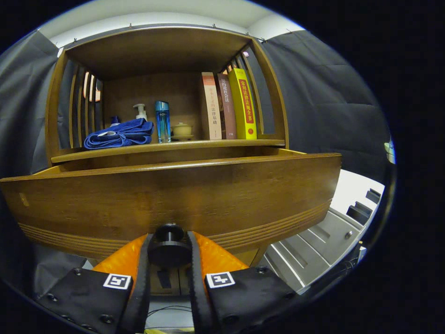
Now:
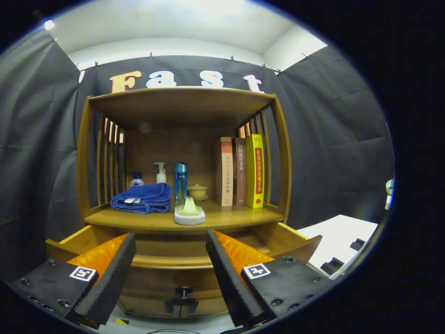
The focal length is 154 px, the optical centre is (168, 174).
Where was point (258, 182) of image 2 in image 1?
[247, 111]
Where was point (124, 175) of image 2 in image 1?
[102, 124]
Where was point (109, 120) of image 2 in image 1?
[85, 70]
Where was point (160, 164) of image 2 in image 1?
[140, 106]
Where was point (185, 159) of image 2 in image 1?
[166, 100]
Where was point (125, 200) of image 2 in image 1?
[98, 134]
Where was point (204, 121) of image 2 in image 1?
[183, 62]
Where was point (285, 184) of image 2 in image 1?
[278, 104]
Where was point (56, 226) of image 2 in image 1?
hidden
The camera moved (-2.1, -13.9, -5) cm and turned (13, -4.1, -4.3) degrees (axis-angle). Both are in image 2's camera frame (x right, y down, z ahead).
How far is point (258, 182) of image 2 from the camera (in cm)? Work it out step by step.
Same point in image 1: (247, 111)
Lens distortion: too large to triangulate
Depth by eye ≈ 45.0 cm
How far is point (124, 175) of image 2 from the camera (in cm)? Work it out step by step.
Same point in image 1: (102, 124)
Lens distortion: too large to triangulate
Depth by eye ≈ 70.0 cm
